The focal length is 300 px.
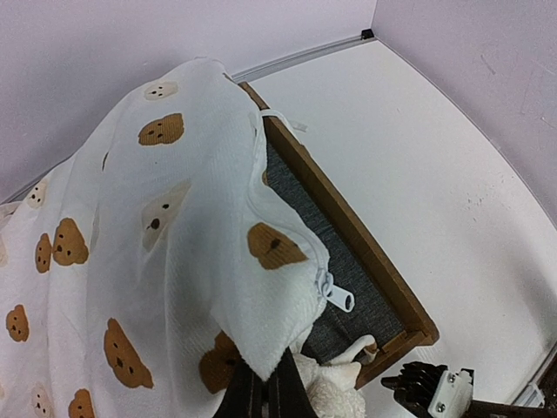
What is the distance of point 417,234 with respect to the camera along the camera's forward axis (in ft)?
1.270

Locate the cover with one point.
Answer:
(174, 218)

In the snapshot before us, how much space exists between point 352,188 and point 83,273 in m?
0.360

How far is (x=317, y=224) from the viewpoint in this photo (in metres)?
0.313

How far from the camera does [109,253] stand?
18.8cm

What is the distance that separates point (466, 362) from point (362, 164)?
33.4cm

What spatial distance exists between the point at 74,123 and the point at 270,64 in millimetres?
401

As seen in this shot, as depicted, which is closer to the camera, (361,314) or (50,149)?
(361,314)

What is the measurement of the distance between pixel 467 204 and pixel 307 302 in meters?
0.439

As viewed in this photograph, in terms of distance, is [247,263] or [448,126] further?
[448,126]

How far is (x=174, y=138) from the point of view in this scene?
200 mm

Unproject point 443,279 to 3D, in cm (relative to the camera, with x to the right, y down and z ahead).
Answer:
(24.1, 10.5, 35.5)

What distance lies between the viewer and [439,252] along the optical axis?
0.373m

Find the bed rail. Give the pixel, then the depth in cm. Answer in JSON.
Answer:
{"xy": [348, 235], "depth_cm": 29.7}

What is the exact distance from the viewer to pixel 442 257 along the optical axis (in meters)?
0.370

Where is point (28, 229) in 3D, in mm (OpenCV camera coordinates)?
(-285, 30, 268)

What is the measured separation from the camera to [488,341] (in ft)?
1.012

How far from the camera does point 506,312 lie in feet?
1.064

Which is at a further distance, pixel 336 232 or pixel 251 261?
pixel 336 232
